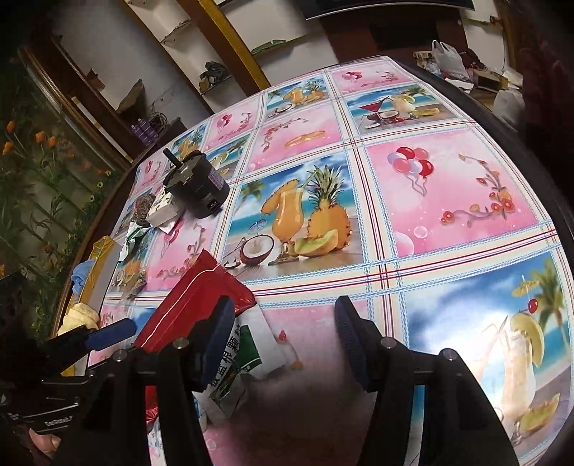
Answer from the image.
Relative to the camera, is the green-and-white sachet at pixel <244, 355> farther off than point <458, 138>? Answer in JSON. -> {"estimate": false}
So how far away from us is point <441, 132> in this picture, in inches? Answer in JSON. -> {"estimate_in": 6.2}
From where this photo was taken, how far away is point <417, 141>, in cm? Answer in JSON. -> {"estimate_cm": 16.7}
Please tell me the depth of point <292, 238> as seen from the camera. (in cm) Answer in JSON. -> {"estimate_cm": 17.2}
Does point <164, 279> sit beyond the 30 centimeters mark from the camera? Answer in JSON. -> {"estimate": false}
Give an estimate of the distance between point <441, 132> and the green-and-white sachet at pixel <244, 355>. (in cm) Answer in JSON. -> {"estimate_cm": 25.3}
